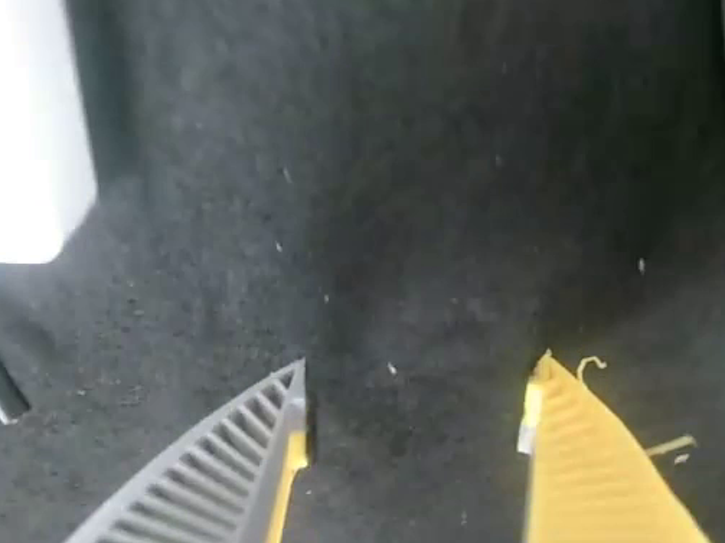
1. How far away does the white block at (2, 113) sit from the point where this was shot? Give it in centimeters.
8.3 cm
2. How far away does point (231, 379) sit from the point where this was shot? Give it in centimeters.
13.8 cm
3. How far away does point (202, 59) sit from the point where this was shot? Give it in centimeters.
10.1 cm
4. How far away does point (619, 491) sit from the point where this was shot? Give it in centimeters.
9.0 cm
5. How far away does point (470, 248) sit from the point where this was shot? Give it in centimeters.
12.0 cm
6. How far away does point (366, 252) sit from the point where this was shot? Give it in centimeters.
12.1 cm
